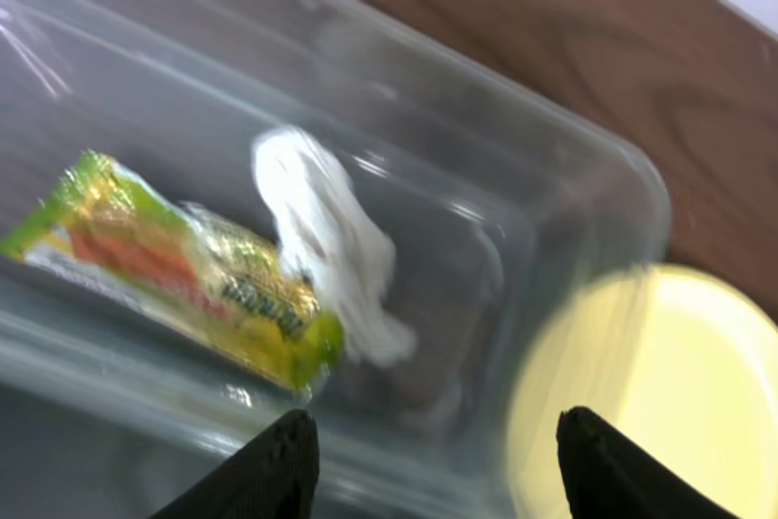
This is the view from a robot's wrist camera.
the white tissue left or right of hand:
left
the small green-and-orange snack wrapper left or right of hand:
left
fingertips to the small green-and-orange snack wrapper along approach axis (millimetres):
109
